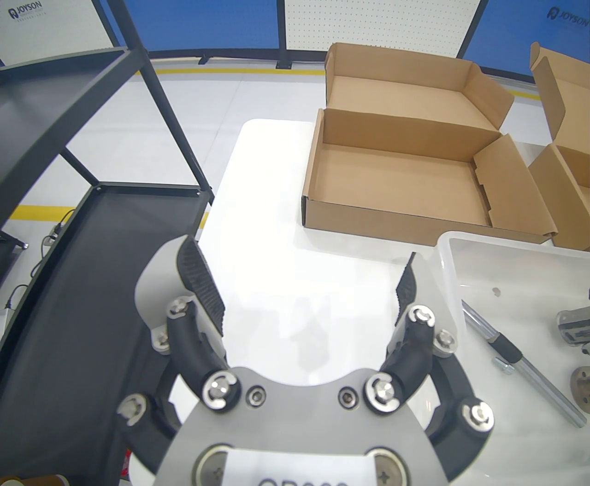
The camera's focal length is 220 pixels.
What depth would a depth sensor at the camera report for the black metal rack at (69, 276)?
I'd say 0.508 meters.
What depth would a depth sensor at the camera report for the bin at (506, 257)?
I'd say 0.262 meters.
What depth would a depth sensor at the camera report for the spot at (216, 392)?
I'd say 0.060 meters.
